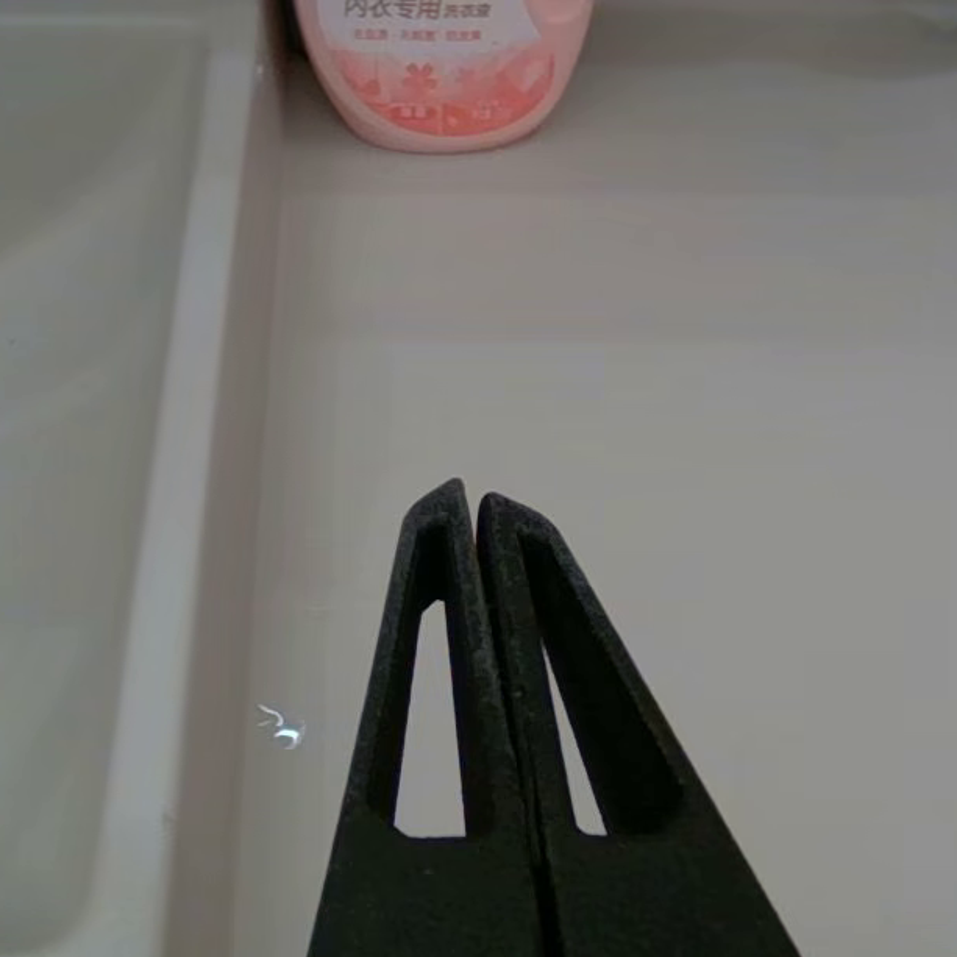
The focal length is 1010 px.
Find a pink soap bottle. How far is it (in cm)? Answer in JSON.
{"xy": [444, 72], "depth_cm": 36.6}
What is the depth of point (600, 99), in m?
0.41
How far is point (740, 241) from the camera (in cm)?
37.3
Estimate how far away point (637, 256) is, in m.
0.37
